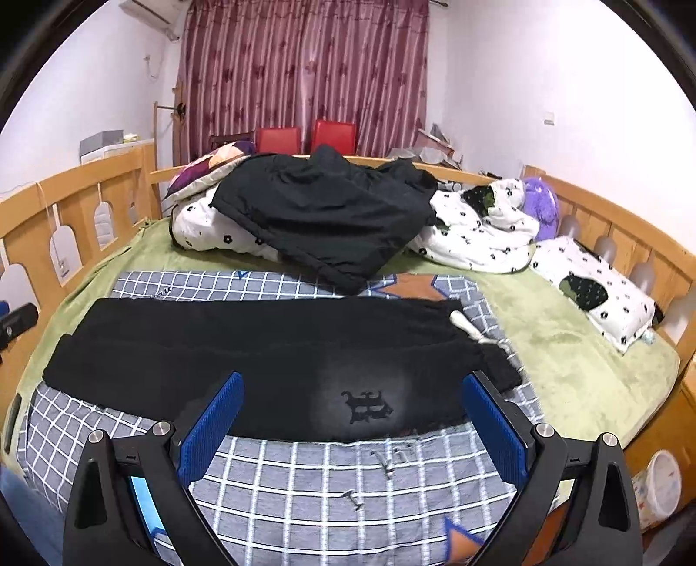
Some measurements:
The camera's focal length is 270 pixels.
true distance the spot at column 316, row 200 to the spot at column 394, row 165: 494 millimeters
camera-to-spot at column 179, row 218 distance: 697 millimeters
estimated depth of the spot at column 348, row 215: 620 millimeters
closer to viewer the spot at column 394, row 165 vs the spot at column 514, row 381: the spot at column 514, row 381
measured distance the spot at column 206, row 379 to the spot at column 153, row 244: 779 millimeters
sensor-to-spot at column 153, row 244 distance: 814 millimeters
